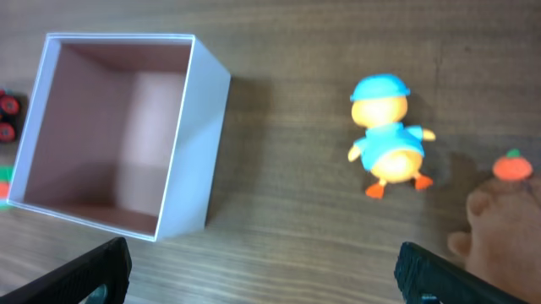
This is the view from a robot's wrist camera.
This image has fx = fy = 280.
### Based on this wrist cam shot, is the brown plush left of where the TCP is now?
No

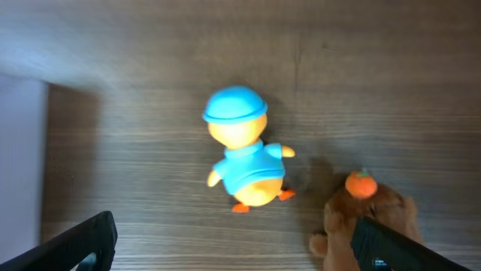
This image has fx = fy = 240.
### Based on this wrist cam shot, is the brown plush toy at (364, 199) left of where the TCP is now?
No

